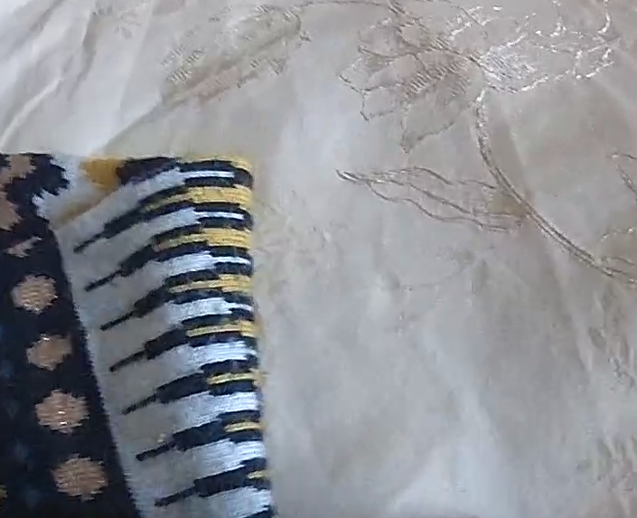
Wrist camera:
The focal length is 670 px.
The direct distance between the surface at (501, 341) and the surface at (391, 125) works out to 7.5 centimetres.
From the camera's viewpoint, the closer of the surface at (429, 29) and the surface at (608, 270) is the surface at (608, 270).
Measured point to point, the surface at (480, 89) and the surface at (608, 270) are 7.4 centimetres apart.
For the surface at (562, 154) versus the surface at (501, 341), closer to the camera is the surface at (501, 341).
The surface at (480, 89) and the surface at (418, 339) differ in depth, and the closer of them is the surface at (418, 339).
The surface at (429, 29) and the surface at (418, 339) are 12.0 centimetres apart.
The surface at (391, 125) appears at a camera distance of 19.5 centimetres.
